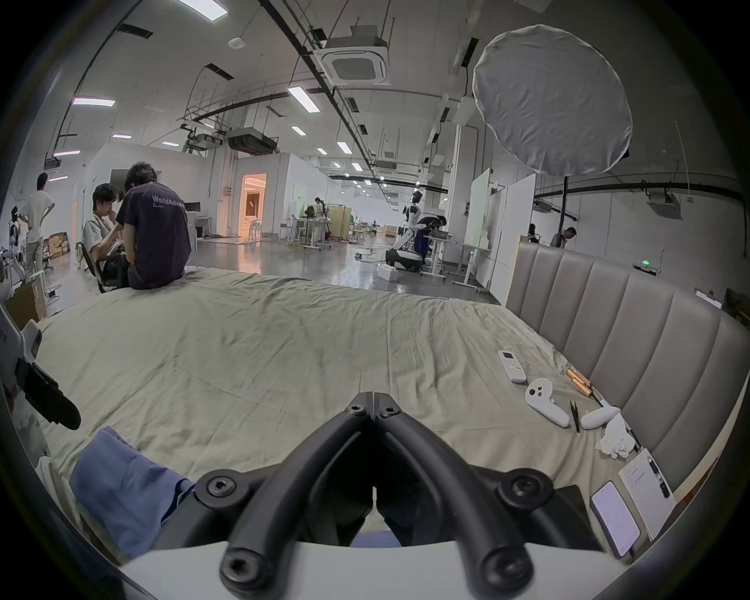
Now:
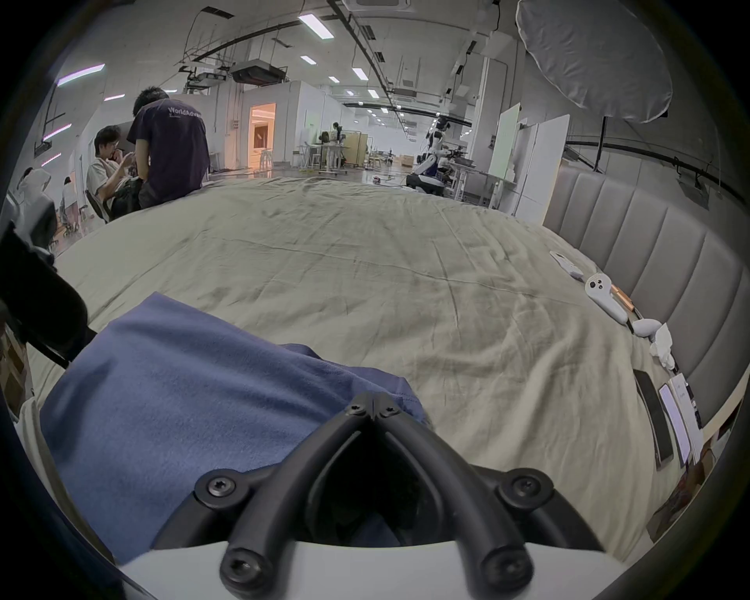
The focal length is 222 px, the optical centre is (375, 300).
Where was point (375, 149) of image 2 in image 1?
[360, 220]
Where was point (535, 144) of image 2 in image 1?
[505, 209]
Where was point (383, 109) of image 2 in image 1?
[367, 181]
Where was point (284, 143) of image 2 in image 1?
[272, 214]
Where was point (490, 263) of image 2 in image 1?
[412, 396]
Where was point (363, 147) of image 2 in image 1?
[347, 220]
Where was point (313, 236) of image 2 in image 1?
[255, 377]
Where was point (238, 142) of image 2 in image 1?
[230, 209]
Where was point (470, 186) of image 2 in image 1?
[448, 255]
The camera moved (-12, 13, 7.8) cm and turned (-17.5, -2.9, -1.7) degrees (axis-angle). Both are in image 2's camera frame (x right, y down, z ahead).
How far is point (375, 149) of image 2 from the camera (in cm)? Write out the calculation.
Match in image 1: (360, 220)
Lens distortion: too large to triangulate
Depth by eye ≈ 579.8 cm
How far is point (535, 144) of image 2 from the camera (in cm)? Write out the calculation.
Match in image 1: (505, 209)
Lens distortion: too large to triangulate
Depth by eye ≈ 209.3 cm
